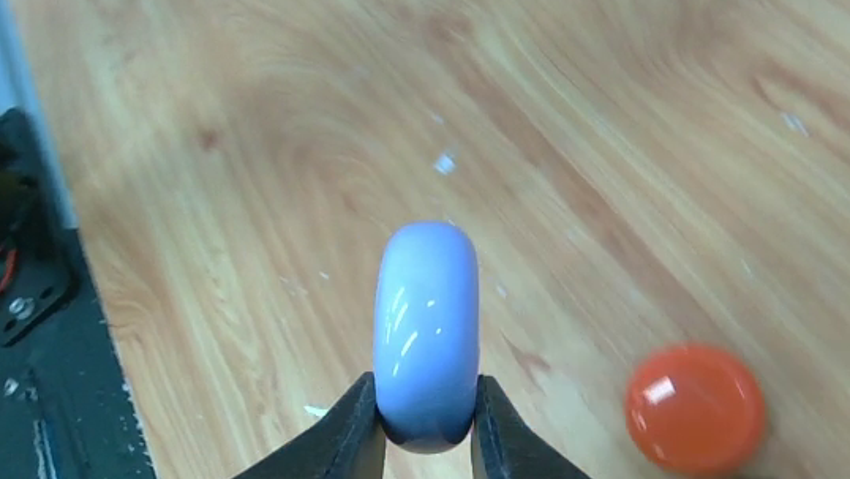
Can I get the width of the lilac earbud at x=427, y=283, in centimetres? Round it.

Approximately 2 cm.

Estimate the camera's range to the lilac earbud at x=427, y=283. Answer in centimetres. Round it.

Looks like 12 cm.

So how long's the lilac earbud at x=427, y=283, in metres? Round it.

Roughly 0.05 m at its longest.

